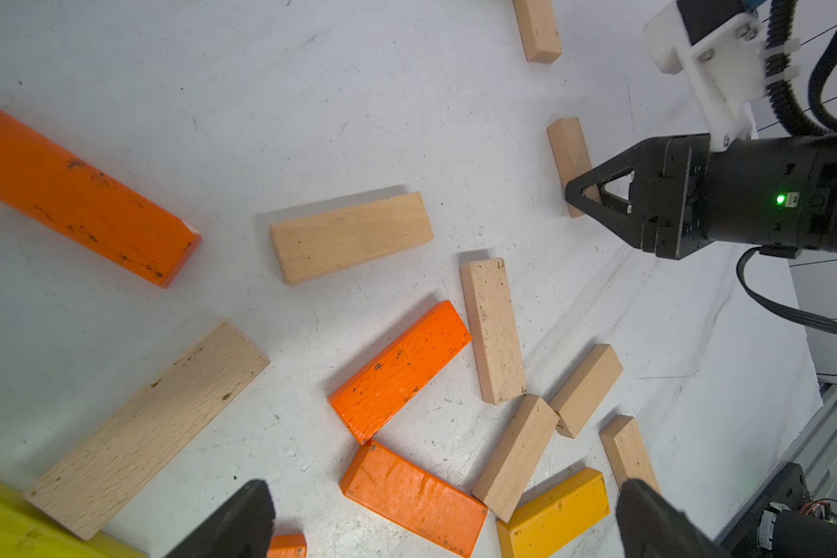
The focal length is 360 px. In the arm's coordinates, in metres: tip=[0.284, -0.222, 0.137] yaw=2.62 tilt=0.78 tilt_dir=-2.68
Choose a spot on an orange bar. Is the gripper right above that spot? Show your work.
Orange bar: pixel (414, 500)
Where the gripper would land: (328, 421)
Gap right in the picture ≈ 0.045 m
Gap up in the picture ≈ -0.041 m
Picture right, in the arm's axes = (cos(yaw), sin(yaw)) = (cos(2.62), sin(2.62)) = (-0.867, 0.498)
Picture up, in the arm's axes = (-sin(yaw), cos(yaw)) = (-0.498, -0.867)
Move = gap right × picture right + gap up × picture up = 0.045 × (-0.867, 0.498) + (-0.041) × (-0.498, -0.867) = (-0.019, 0.058) m
New position = tip + move = (0.284, -0.222) + (-0.019, 0.058) = (0.265, -0.164) m
Distance to move = √((-0.019)² + 0.058²) = 0.061 m
Lined up (within 0.02 m)? 0.061 ≥ 0.02, so no
